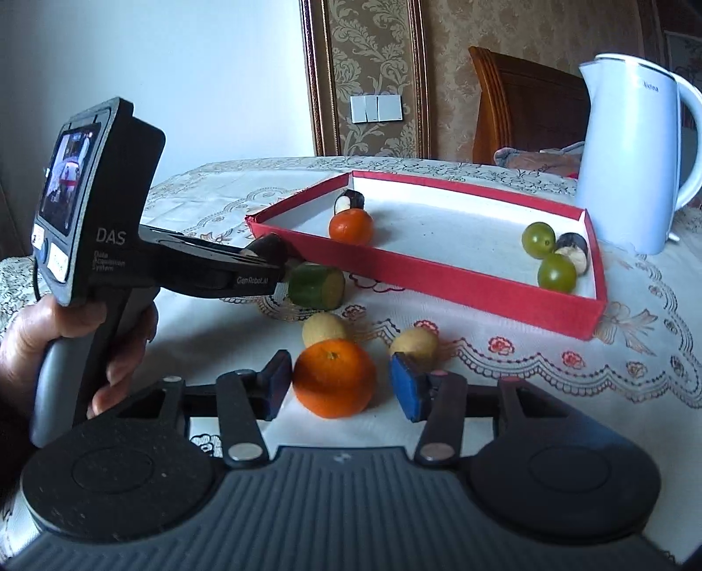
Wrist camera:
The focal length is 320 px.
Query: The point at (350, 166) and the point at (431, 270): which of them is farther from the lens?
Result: the point at (350, 166)
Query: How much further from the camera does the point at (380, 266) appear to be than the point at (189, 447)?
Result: 0.196 m
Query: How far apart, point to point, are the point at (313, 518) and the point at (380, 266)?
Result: 0.217 m
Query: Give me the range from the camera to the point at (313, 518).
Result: 0.040 m
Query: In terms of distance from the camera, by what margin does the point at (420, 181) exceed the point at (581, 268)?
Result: 0.170 m
